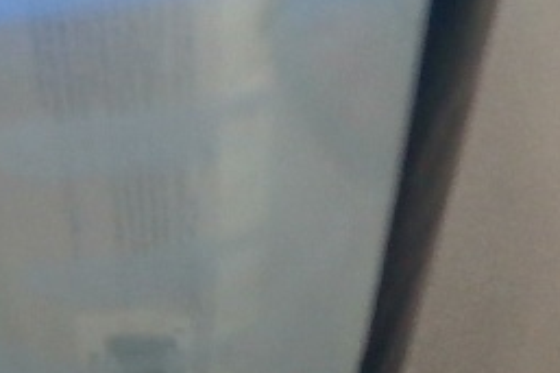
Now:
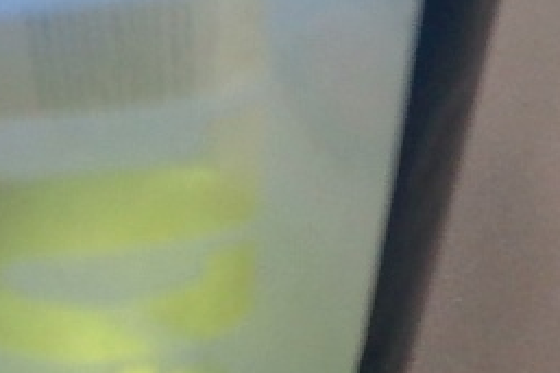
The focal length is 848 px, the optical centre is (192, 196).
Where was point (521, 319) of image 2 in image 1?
[444, 294]
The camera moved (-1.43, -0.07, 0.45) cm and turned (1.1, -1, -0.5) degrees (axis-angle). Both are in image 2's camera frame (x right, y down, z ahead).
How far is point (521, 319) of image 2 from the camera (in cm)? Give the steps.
Match in image 1: (444, 294)
Lens distortion: small
Corrected for the turn = (444, 294) rotated by (-1.1, 1, 0.5) degrees = (460, 313)
Shift in x = 460 - 521 = -61 px
Pixels from centre = 460 - 192 = 268 px
Depth = (focal length * move right - pixels from centre * move ahead) / shift = (848 * (-1.43) - 268 * 0.45) / (-61) = (-1212.64 - 120.6) / (-61) = -1333.24 / (-61) = 21.9 cm
